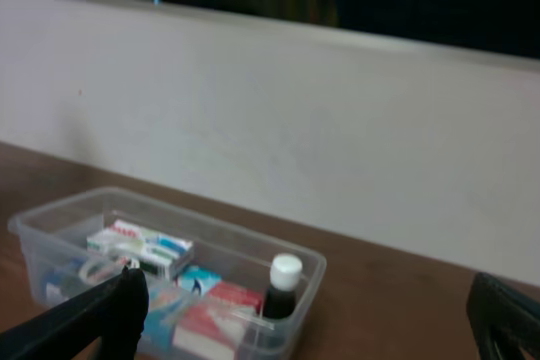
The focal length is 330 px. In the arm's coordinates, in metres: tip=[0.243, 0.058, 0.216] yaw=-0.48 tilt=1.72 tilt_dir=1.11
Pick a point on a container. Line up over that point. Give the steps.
Container: pixel (235, 251)
Going straight down, the gripper lands: below the picture
Offset right in the picture ≈ -0.072 m
Offset up in the picture ≈ 0.277 m
Picture right, in the arm's axes = (cos(yaw), sin(yaw)) = (cos(-0.48), sin(-0.48)) = (0.887, -0.462)
Picture up, in the arm's axes = (-sin(yaw), cos(yaw)) = (0.462, 0.887)
Move = offset right × picture right + offset up × picture up = -0.072 × (0.887, -0.462) + 0.277 × (0.462, 0.887) = (0.064, 0.279) m
Goal = tip + move = (0.243, 0.058) + (0.064, 0.279) = (0.307, 0.337) m
Length of the move = √(0.064² + 0.279²) = 0.286 m
Already lined up (within 0.02 m)? 0.286 ≥ 0.02, so no
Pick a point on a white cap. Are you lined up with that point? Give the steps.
White cap: pixel (286, 268)
Going straight down, the gripper lands: below the picture
Offset right in the picture ≈ -0.007 m
Offset up in the picture ≈ 0.188 m
Picture right, in the arm's axes = (cos(yaw), sin(yaw)) = (cos(-0.48), sin(-0.48)) = (0.887, -0.462)
Picture up, in the arm's axes = (-sin(yaw), cos(yaw)) = (0.462, 0.887)
Move = offset right × picture right + offset up × picture up = -0.007 × (0.887, -0.462) + 0.188 × (0.462, 0.887) = (0.081, 0.170) m
Goal = tip + move = (0.243, 0.058) + (0.081, 0.170) = (0.324, 0.228) m
Length of the move = √(0.081² + 0.170²) = 0.188 m
Lined up (within 0.02 m)? 0.188 ≥ 0.02, so no
